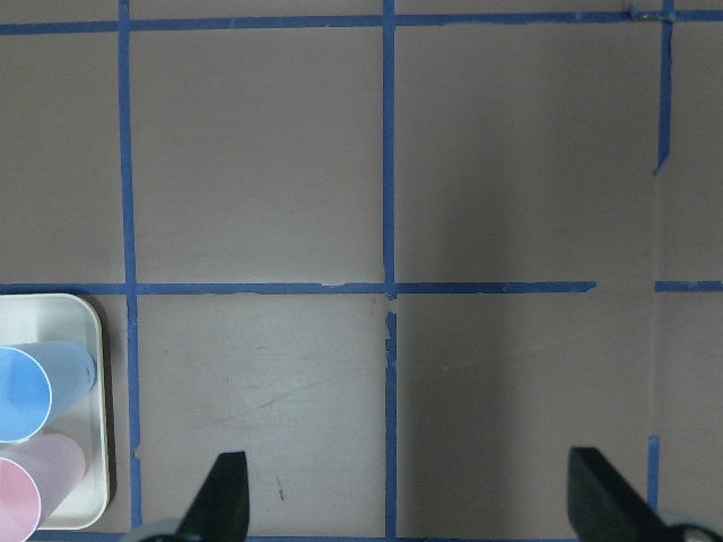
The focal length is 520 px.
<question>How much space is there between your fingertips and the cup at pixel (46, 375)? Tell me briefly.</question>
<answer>Looks like 37.1 cm.</answer>
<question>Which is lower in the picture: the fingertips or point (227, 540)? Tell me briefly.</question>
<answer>Point (227, 540) is lower in the picture.</answer>
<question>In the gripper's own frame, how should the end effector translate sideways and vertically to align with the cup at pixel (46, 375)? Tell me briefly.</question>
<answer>Go 26.7 cm to the left and 5.1 cm down.</answer>
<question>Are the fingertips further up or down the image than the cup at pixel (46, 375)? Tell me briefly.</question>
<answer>The fingertips are further down in the image.</answer>
